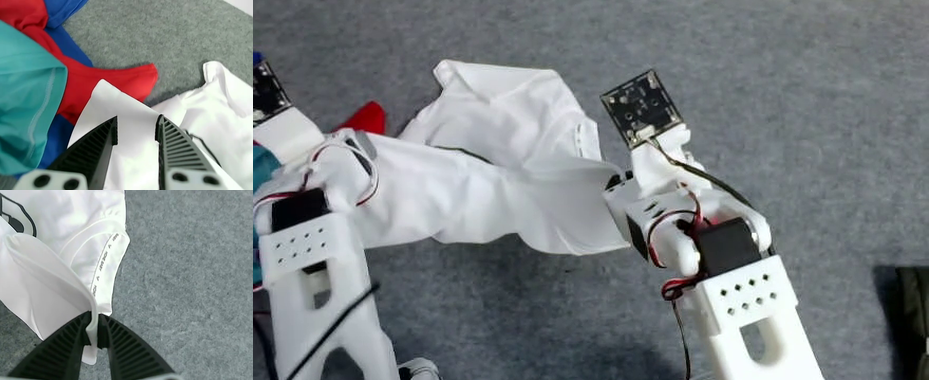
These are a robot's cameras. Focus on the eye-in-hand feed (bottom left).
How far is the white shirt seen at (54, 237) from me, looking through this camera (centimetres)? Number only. 22.4
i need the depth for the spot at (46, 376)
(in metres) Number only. 0.080
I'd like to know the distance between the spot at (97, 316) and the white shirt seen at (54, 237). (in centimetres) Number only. 13.7
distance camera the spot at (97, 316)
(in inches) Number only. 4.9
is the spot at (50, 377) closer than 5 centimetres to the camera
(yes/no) no
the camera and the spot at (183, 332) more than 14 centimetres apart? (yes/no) yes
